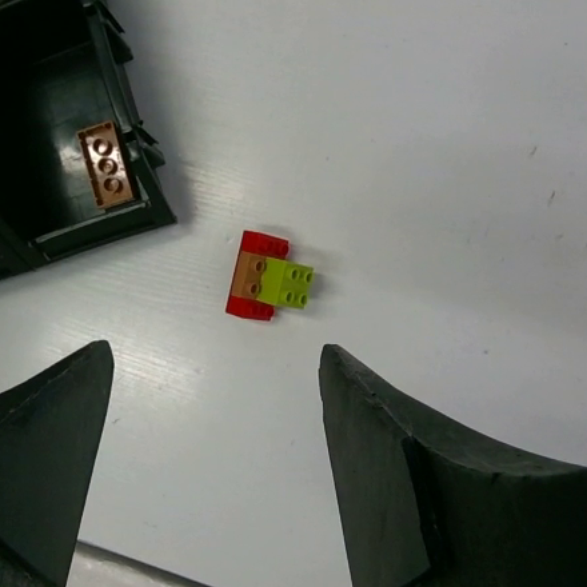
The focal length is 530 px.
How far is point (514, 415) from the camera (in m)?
0.391
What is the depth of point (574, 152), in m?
0.376
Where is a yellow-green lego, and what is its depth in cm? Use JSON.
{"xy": [284, 283], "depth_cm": 36.3}
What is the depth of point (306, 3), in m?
0.398
